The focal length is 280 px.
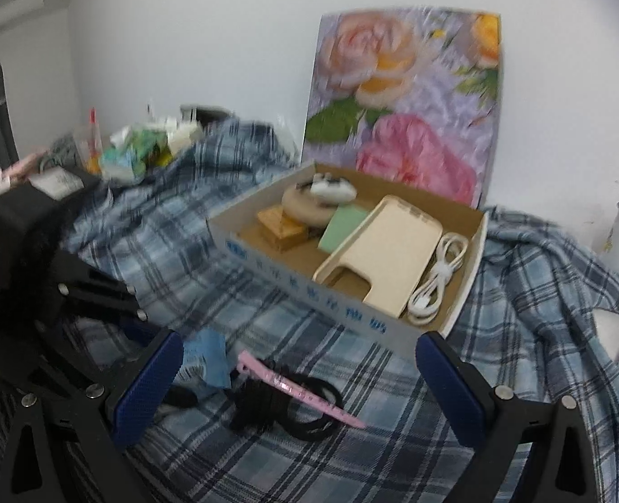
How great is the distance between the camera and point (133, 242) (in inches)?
12.70

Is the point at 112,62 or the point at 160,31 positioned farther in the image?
the point at 112,62

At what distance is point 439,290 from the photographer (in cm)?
20.7

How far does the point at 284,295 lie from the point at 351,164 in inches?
10.09

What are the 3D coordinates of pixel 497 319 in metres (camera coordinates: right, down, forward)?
(0.157, 0.055, 0.187)

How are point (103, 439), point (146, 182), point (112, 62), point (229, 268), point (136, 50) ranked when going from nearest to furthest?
point (103, 439) → point (229, 268) → point (146, 182) → point (136, 50) → point (112, 62)

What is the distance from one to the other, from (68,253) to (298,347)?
0.195 m

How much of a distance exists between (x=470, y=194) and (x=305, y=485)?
345 mm

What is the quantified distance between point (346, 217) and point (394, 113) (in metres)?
0.192

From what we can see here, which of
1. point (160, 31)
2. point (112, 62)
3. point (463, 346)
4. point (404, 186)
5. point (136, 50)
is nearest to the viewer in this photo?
point (463, 346)

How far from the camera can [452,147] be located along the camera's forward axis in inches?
11.96

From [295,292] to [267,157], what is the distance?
268 mm

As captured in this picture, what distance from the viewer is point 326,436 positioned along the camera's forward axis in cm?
13.7

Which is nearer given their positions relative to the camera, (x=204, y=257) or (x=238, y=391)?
(x=238, y=391)

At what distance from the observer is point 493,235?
252 mm

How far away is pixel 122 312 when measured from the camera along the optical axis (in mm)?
161

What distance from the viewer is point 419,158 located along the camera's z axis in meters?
0.336

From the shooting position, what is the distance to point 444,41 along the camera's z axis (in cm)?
25.9

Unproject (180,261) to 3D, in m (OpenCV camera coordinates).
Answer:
(-0.133, 0.011, 0.265)

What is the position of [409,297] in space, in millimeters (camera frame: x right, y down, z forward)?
(82, 38, 215)

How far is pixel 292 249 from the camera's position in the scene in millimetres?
286

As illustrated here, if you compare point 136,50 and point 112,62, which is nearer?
point 136,50

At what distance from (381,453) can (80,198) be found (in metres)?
0.227
